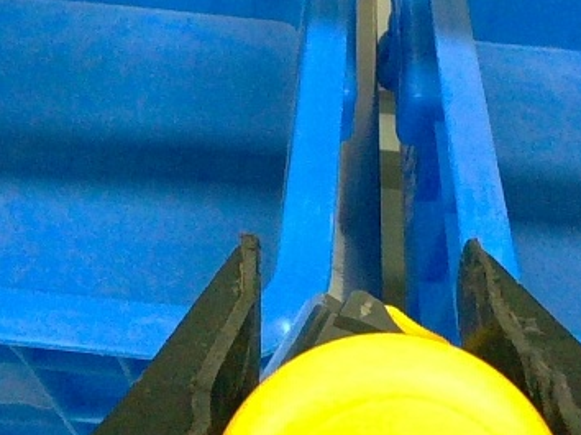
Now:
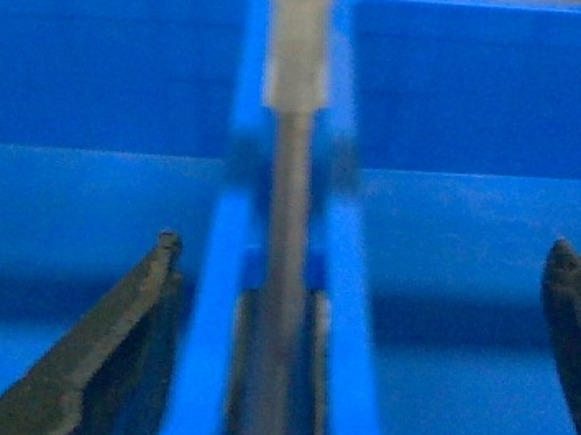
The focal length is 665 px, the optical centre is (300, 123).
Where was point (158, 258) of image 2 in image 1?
on the gripper
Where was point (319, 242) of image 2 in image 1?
[423, 89]
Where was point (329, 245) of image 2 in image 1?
[442, 87]
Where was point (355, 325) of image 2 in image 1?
[485, 176]
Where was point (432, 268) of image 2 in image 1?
[505, 144]
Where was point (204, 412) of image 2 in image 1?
[316, 264]
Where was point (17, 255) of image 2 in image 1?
[55, 113]
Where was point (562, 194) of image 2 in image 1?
out of view
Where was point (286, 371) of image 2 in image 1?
[352, 242]
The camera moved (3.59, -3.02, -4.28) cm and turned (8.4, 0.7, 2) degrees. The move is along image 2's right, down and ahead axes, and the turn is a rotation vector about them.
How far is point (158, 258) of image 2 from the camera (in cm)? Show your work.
In image 1: it moves with the camera, so can't triangulate
Depth ≈ 9.3 cm
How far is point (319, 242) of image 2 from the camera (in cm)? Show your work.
In image 1: (423, 89)
Lens distortion: small
With the camera's turn undone = (423, 89) rotated by (-8.4, -0.7, -2) degrees = (415, 183)
Shift in x = 415 − 319 = 96 px
Pixels from centre = 415 − 300 = 115 px
Depth = (focal length × move right − pixels from centre × move ahead) / shift = (665 × 3.59 − 115 × (-4.28)) / 96 = (2387.35 − (-492.2)) / 96 = 2879.55 / 96 = 30.0 cm
